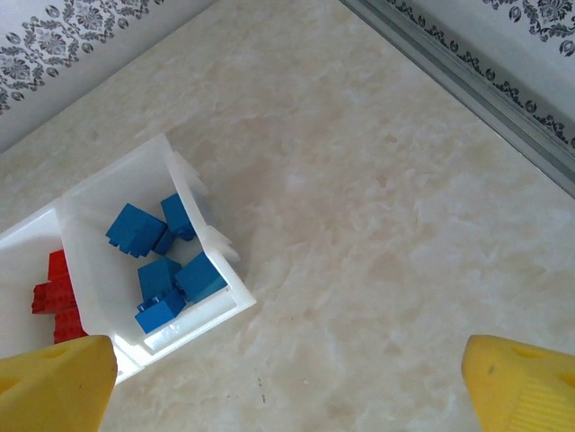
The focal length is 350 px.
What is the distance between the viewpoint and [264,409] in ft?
1.012

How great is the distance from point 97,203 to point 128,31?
28.5 cm

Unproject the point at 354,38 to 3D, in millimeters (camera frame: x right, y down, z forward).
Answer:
(81, -221, 427)

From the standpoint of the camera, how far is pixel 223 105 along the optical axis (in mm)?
442

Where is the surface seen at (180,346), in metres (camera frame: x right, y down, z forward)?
(-0.098, 0.115, 0.320)

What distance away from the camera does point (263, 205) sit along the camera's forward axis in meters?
0.379

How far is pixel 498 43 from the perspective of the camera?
0.367m

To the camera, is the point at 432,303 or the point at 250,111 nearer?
the point at 432,303

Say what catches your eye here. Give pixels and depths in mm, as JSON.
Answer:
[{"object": "blue legos", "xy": [158, 264], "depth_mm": 345}, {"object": "metal rail", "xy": [467, 76], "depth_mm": 402}]

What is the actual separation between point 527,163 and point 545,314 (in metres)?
0.137

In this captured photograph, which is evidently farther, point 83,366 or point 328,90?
point 328,90

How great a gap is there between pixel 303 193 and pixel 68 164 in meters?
0.333

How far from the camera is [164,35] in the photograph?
0.525 m

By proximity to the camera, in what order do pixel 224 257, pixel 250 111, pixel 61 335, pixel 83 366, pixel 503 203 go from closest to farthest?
pixel 83 366 < pixel 224 257 < pixel 503 203 < pixel 61 335 < pixel 250 111

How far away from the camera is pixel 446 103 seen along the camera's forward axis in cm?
36.7

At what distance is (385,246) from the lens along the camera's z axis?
1.089 feet

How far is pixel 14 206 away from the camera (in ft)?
1.551

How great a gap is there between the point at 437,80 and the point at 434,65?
3.1 centimetres
